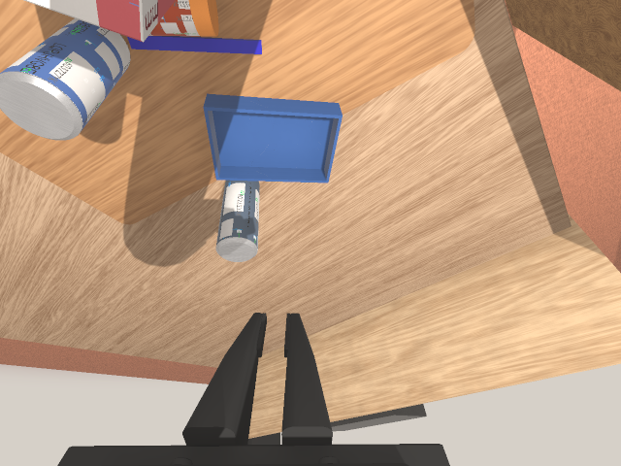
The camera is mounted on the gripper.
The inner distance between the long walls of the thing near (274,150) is 10 cm.
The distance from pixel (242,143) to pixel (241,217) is 11 cm.
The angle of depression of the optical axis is 39°.
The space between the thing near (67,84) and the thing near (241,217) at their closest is 17 cm.
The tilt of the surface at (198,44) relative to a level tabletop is 0°.
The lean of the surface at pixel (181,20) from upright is 74°.
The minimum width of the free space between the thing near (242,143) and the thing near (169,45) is 5 cm.
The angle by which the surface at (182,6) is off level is 10°.
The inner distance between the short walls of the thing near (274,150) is 15 cm.
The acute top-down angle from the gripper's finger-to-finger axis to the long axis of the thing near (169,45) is 2°.
